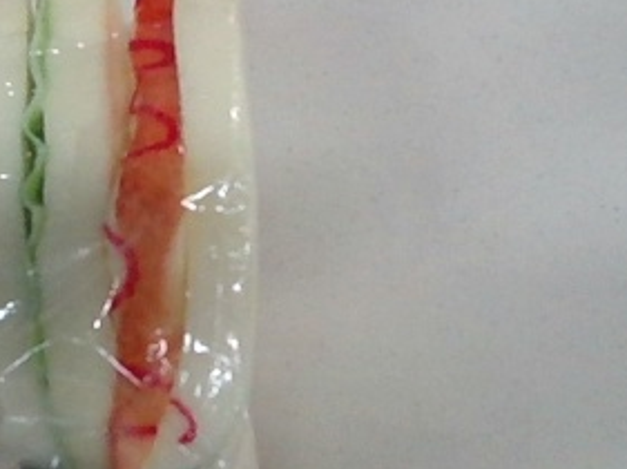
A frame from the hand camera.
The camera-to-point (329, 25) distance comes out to 20.9 cm.
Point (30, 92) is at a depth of 12.7 cm.
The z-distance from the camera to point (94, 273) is 12.2 cm.
